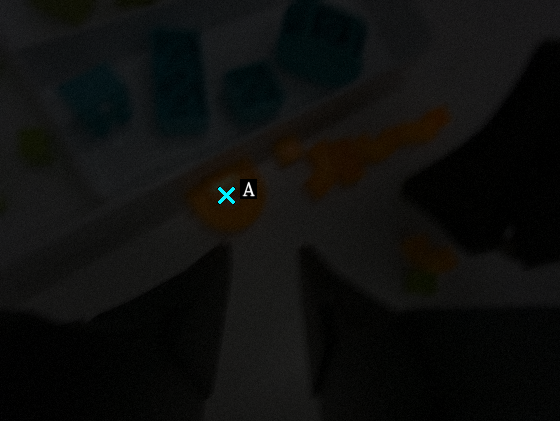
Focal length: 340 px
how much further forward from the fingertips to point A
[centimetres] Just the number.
6.8
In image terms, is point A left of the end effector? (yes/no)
Yes
